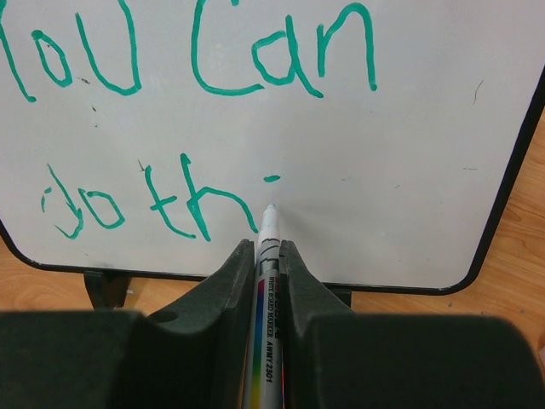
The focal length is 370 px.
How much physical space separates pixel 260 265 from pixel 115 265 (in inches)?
6.66

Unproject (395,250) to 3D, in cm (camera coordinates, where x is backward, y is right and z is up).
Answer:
(-22.5, 7.7, -2.9)

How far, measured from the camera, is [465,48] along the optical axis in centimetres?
15.9

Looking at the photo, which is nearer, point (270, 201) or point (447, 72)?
point (447, 72)

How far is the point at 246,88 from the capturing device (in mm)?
182

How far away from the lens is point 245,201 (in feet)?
0.720

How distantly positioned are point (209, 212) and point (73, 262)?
0.117 meters

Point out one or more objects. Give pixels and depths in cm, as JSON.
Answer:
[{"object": "marker", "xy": [268, 234], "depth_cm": 15.4}]

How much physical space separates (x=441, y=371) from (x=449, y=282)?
0.230m

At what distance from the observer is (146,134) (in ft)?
0.667

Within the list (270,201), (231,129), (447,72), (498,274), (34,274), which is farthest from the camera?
(34,274)

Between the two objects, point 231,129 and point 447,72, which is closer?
point 447,72

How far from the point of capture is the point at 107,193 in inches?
9.03

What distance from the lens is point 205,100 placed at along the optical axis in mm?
188

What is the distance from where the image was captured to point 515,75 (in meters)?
0.163

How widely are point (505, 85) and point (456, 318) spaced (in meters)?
0.174

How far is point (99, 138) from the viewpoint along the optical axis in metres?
0.208

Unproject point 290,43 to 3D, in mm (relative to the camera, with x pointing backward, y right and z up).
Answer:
(-167, 9, 75)
